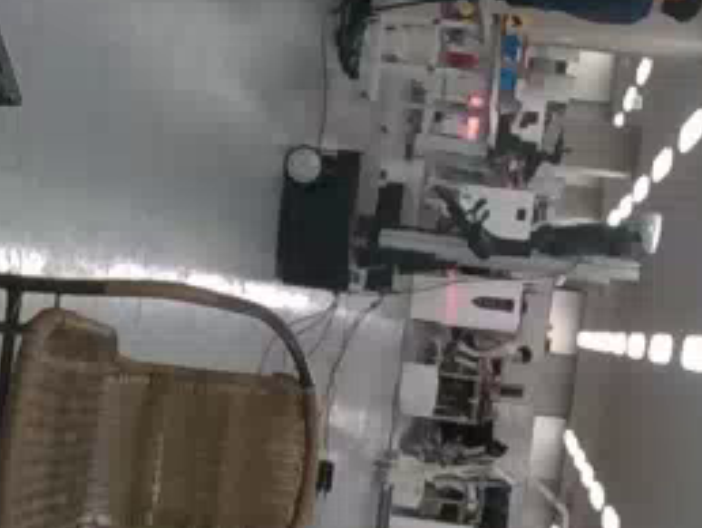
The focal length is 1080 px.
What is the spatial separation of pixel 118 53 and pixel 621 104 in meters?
8.29

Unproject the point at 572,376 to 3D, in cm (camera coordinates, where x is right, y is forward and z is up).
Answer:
(212.1, 1013.8, -108.7)

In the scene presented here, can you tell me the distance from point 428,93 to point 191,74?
4792 millimetres

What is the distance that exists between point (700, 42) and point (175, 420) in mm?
7971

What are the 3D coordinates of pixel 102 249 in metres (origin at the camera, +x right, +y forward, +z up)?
(-0.624, 2.758, 0.032)

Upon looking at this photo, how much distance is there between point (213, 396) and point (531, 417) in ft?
27.39

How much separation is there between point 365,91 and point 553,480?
5.06 meters

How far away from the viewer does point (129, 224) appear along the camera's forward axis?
2912mm

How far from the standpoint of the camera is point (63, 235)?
2512 millimetres

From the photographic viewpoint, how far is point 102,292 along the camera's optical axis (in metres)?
1.54

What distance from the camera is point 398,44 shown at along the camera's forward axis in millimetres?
7227

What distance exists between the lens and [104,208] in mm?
2736

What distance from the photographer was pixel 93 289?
153.7 cm

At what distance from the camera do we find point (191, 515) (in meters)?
1.84

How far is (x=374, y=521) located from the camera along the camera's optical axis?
8.85 m

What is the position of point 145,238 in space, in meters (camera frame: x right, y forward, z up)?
(-0.567, 3.037, 0.066)

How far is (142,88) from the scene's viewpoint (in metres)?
2.92

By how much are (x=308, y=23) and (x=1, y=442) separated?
11.612 ft
